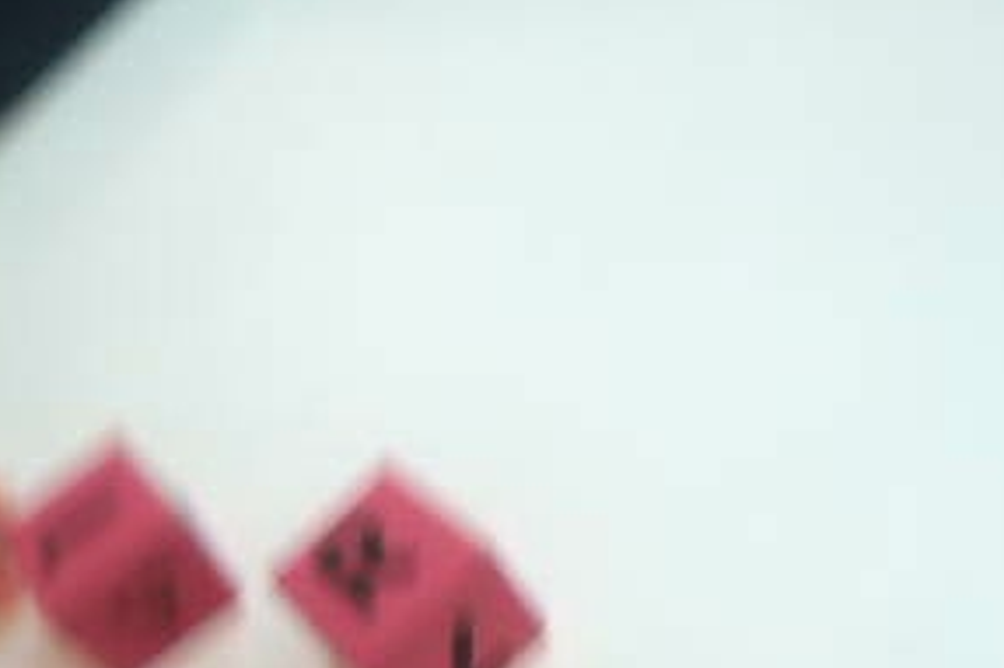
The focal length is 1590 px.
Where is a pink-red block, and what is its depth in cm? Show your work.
Position in the image: (397, 585)
Edge pixels: (347, 665), (475, 536)
Size in pixels = √((475 − 347)² + (665 − 536)²) = 182 px
True size ≈ 4.9 cm
Distance = focal length × true size ÷ size in pixels = 1590 × 4.9 ÷ 182 = 42.8 cm
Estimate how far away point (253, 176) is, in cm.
68.6
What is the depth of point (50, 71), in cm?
80.5
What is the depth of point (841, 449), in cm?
47.5
